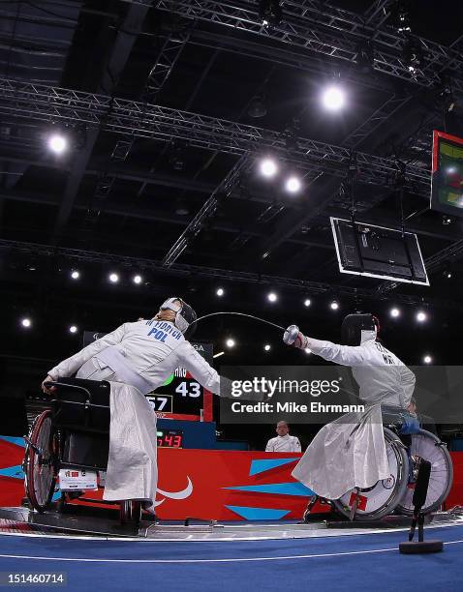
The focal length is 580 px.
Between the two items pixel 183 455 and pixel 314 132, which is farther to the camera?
pixel 314 132

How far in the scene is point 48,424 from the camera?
12.2ft

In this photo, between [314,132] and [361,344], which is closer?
[361,344]

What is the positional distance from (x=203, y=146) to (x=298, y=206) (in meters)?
2.90

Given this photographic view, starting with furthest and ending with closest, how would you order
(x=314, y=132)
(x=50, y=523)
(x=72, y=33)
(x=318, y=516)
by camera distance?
(x=314, y=132), (x=72, y=33), (x=318, y=516), (x=50, y=523)

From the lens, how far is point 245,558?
2574mm

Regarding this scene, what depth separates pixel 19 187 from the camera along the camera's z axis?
11.2 meters

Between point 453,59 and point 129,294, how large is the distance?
10.7 meters

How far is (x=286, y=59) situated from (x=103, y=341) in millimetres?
5844

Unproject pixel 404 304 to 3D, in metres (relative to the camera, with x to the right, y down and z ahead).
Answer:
(4.87, 0.23, 16.33)

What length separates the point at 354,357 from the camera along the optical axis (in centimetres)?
438

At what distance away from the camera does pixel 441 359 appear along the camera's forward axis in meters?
17.6

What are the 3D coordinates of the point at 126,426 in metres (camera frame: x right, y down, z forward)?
(-0.63, 0.78, 3.46)

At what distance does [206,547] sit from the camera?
295 cm

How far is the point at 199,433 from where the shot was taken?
8414mm

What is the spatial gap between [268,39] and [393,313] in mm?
9967

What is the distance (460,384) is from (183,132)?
10.9 meters

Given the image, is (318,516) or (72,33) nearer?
(318,516)

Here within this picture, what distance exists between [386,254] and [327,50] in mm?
3496

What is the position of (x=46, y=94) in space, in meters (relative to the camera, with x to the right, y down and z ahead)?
(-2.70, -2.94, 8.43)

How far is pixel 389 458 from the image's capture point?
13.9ft

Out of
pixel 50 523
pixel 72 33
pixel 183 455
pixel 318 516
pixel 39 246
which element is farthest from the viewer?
pixel 39 246

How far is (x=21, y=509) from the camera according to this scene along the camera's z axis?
3.99 meters
